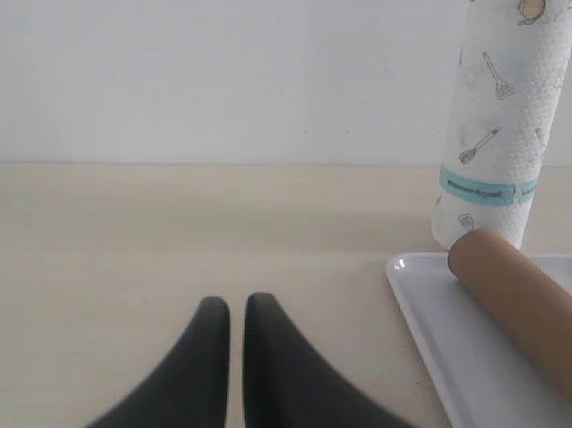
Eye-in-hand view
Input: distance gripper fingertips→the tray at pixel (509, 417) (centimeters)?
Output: 29.6
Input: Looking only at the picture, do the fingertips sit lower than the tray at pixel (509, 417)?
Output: no
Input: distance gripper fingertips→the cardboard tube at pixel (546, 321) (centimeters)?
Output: 32.5
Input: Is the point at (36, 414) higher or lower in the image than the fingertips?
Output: lower
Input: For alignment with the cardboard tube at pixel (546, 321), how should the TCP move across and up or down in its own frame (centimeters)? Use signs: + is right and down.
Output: [20.6, 12.5]
